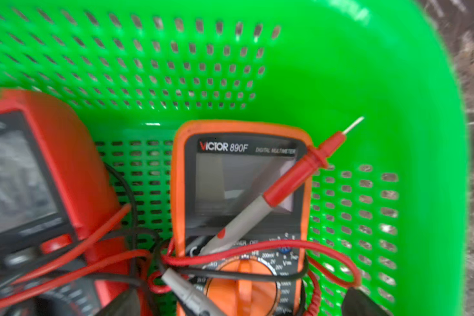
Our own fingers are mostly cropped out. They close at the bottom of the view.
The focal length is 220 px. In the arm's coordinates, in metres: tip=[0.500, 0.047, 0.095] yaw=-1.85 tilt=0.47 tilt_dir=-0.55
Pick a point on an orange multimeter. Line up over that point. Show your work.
Orange multimeter: pixel (218, 179)
Going straight down, the gripper lands at: (235, 278)
Error right in the picture ≈ -0.009 m
Error up in the picture ≈ 0.050 m
Picture right, in the arm's axes = (cos(yaw), sin(yaw)) = (cos(-1.85), sin(-1.85)) = (-0.276, -0.961)
Picture up, in the arm's axes = (-sin(yaw), cos(yaw)) = (0.961, -0.276)
Move = error right · picture right + error up · picture up = -0.009 · (-0.276, -0.961) + 0.050 · (0.961, -0.276) = (0.051, -0.005) m
New position = tip + move = (0.500, 0.047) + (0.051, -0.005) = (0.551, 0.042) m
Length of the move = √(0.051² + (-0.005)²) = 0.051 m
Lined up before the move (within 0.02 m)? 0.051 ≥ 0.02, so no
